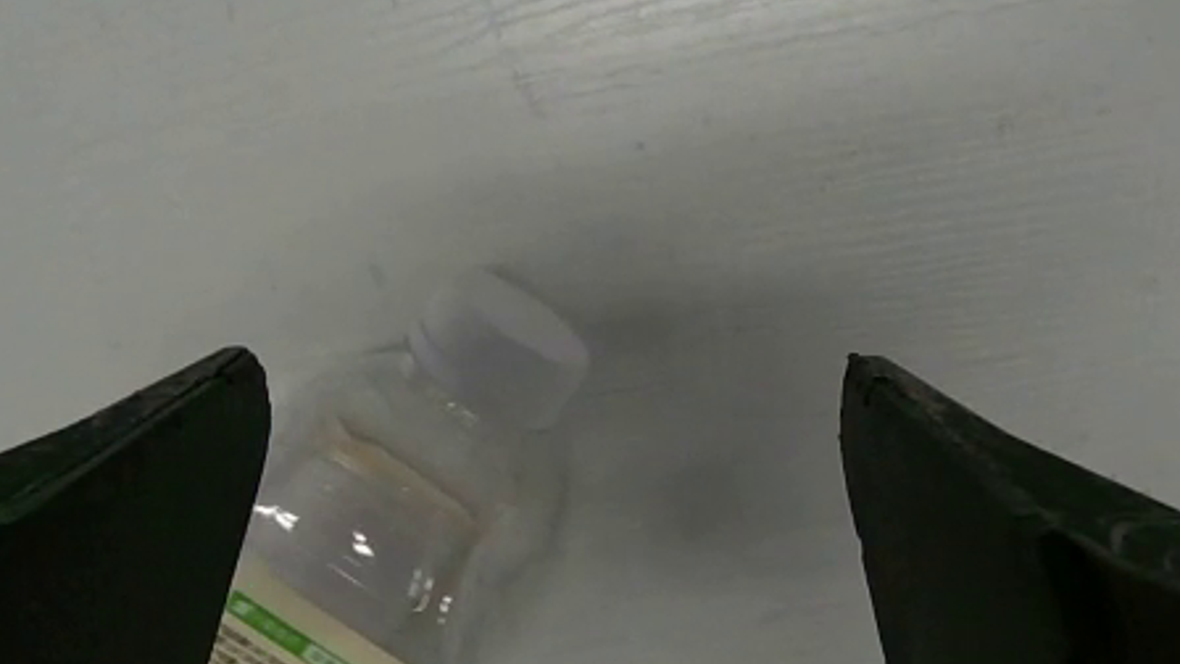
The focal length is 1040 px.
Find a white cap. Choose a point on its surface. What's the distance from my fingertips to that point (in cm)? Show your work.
Where the fingertips would meet: pixel (548, 376), depth ≈ 14.9 cm
White cap: pixel (485, 341), depth ≈ 28.2 cm
Forward = object depth - fingertip depth = 28.2 - 14.9 = 13.3 cm
Right of the fingertips ≈ -2.2 cm
Down from the fingertips ≈ 0.5 cm
Distance = sqrt(forward^2 + right^2 + down^2) = sqrt(13.3^2 + (-2.2)^2 + 0.5^2) = 13.5 cm
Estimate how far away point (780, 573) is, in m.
0.288
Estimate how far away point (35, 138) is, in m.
0.284
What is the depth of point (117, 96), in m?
0.279
